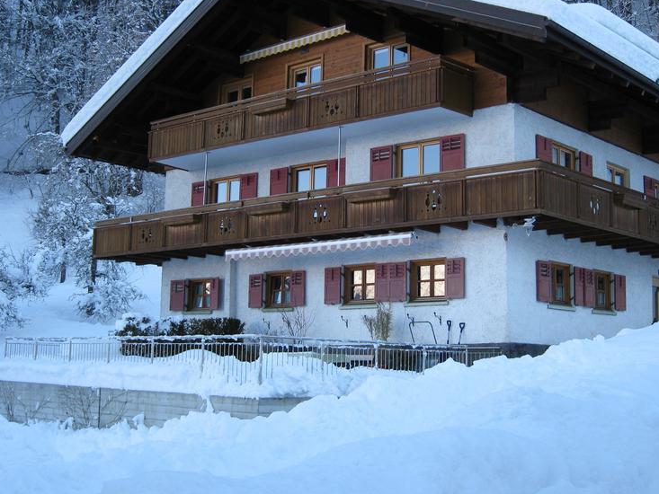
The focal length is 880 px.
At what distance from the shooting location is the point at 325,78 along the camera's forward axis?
24.4 m

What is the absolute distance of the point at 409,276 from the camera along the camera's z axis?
70.3 feet

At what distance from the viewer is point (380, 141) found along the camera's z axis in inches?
890

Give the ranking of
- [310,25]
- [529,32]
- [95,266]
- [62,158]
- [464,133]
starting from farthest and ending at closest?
[62,158]
[95,266]
[310,25]
[464,133]
[529,32]

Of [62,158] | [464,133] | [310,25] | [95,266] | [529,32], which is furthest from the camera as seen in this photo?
[62,158]

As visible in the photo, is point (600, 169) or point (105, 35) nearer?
point (600, 169)

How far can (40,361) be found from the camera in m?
22.5

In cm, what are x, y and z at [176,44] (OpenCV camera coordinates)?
(-438, -582, 2529)

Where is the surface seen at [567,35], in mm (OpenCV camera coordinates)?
(4881, -4340, 17673)

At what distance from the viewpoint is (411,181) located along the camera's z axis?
20083 millimetres

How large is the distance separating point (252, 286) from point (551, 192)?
998cm

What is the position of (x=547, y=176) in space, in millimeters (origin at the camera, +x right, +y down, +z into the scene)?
(4571, -1482, 18225)

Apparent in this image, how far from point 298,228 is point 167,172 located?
27.8 ft

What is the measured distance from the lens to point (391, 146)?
73.0 feet

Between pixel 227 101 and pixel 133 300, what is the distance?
13.5 m

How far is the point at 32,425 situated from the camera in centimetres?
2113

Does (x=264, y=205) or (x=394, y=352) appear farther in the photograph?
(x=264, y=205)

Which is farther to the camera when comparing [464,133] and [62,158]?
[62,158]

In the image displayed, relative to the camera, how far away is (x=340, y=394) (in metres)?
16.7

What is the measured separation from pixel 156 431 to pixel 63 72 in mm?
39794

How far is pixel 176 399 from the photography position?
18.1 meters

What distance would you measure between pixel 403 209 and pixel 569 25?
5481mm

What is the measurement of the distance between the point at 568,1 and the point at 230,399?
3575 cm
